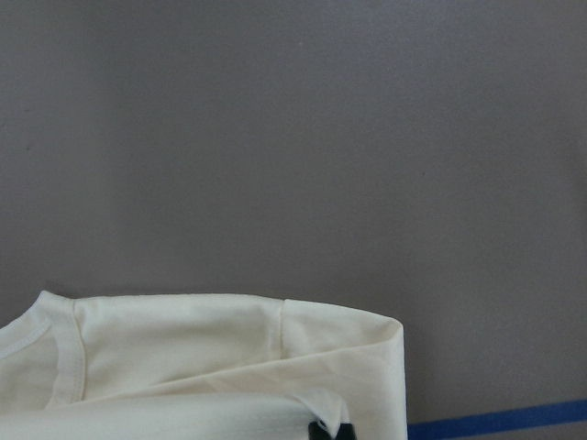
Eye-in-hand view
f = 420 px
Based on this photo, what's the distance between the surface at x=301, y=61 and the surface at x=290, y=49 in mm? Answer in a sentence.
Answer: The segment joining the surface at x=301, y=61 and the surface at x=290, y=49 has a length of 9 mm.
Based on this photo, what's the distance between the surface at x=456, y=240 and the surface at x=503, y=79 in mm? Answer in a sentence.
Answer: The segment joining the surface at x=456, y=240 and the surface at x=503, y=79 has a length of 77 mm.
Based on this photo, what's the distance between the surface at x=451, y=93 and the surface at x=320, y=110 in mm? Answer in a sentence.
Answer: The segment joining the surface at x=451, y=93 and the surface at x=320, y=110 has a length of 62 mm.
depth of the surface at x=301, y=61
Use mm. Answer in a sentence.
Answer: Relative to the camera, the surface at x=301, y=61 sits at a depth of 210 mm.
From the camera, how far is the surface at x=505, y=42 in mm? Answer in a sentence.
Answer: Seen from the camera, the surface at x=505, y=42 lies at a depth of 194 mm.
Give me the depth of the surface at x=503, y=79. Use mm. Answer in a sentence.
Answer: Along the camera's viewing axis, the surface at x=503, y=79 is 195 mm out.
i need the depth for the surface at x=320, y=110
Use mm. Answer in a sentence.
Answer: The picture puts the surface at x=320, y=110 at a depth of 209 mm.
